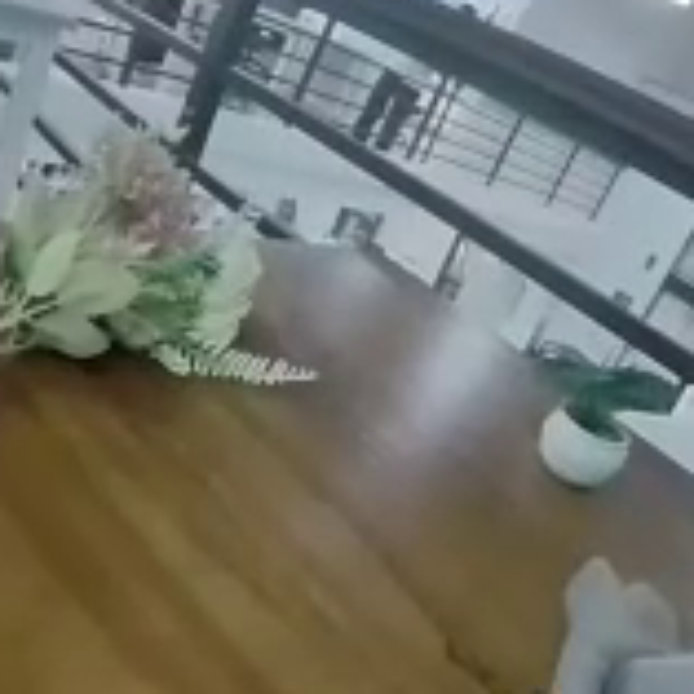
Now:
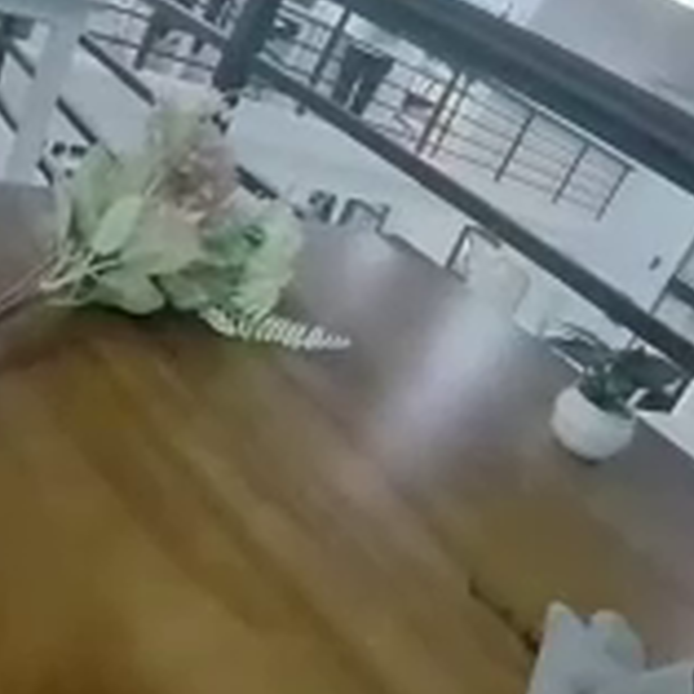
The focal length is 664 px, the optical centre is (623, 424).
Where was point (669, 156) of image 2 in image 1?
[662, 159]
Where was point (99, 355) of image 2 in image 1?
[40, 406]
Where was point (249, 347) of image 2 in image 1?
[207, 385]
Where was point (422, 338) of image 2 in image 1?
[396, 365]
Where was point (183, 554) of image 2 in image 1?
[124, 632]
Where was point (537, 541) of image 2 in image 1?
[521, 587]
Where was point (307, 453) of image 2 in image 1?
[267, 502]
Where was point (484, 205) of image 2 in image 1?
[469, 215]
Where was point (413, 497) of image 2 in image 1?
[384, 545]
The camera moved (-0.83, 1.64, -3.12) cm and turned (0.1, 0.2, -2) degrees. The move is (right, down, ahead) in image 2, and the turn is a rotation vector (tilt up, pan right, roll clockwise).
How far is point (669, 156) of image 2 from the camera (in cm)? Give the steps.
In image 1: (662, 159)
Lens distortion: too large to triangulate
Estimated depth ≈ 73.3 cm
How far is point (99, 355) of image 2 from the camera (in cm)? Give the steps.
In image 1: (40, 406)
Lens distortion: too large to triangulate
Estimated depth ≈ 28.0 cm
